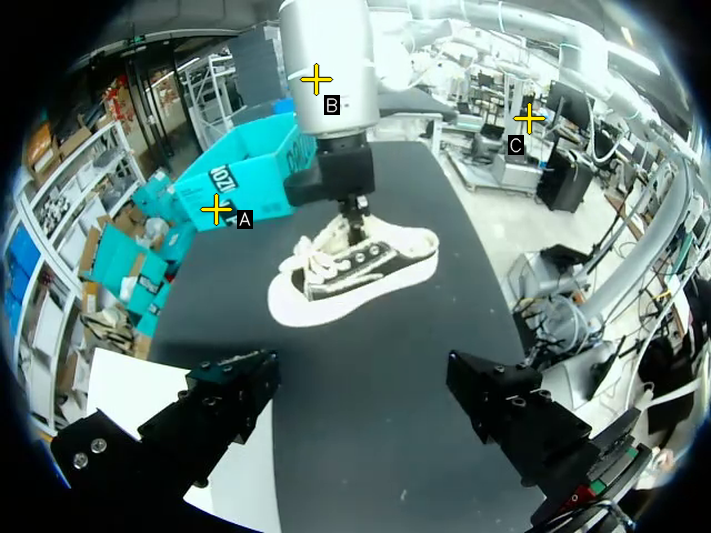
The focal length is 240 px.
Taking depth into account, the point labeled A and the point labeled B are 0.421 meters apart.
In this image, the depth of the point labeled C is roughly 1.444 meters.
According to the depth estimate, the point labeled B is 0.168 meters from the camera.
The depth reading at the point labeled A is 0.462 meters.
